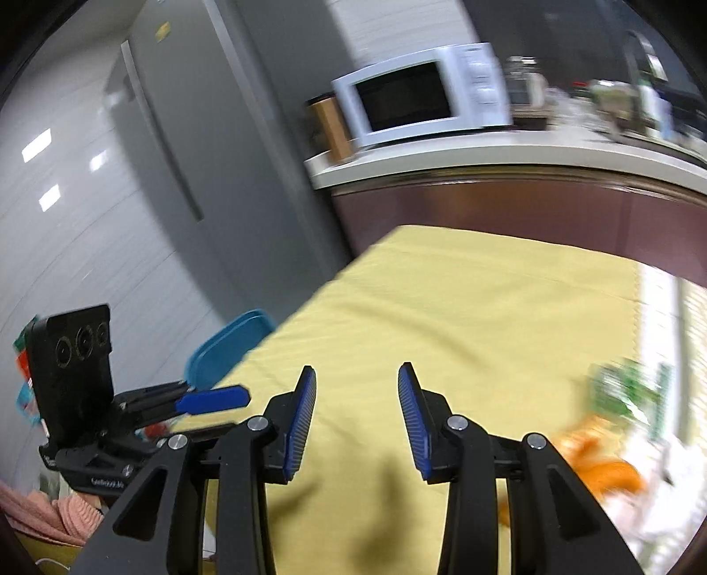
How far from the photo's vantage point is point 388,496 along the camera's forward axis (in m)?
0.147

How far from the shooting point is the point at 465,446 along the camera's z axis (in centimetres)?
6.6

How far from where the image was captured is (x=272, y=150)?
0.544 metres

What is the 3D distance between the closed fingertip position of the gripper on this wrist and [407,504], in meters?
0.098

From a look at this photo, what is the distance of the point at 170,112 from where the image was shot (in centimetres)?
54.4

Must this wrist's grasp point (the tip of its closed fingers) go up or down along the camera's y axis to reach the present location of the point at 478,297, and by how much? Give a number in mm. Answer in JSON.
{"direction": "up", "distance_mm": 45}

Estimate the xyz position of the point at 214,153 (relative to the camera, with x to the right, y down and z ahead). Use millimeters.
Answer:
(-399, -433, 606)

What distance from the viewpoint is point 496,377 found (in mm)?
186

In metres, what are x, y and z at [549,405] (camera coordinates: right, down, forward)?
(0.141, 0.073, 0.150)

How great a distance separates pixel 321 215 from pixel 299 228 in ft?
0.244

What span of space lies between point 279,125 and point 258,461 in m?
0.705

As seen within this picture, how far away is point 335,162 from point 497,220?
1.422 feet

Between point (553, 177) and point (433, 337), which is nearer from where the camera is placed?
point (433, 337)

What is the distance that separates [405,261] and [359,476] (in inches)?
10.28

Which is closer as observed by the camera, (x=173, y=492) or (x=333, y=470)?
(x=173, y=492)

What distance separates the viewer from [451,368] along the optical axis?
0.683ft

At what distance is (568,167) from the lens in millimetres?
361

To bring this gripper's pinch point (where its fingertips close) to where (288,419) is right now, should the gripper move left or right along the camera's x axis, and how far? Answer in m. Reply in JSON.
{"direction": "left", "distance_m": 0.023}

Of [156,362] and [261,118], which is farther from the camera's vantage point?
[156,362]

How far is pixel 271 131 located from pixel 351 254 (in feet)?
1.425

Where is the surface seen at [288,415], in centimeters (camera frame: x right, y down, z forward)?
(-2.3, 3.7, 8.4)

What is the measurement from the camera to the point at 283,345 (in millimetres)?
298

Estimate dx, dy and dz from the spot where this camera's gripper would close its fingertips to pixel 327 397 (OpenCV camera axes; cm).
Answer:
(-2.5, 4.4, 9.8)

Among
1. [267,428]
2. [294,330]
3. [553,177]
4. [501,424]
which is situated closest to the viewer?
[267,428]

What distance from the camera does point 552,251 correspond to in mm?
258

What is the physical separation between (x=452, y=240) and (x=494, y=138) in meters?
0.365

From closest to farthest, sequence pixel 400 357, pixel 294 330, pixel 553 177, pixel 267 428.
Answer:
pixel 267 428 → pixel 400 357 → pixel 294 330 → pixel 553 177
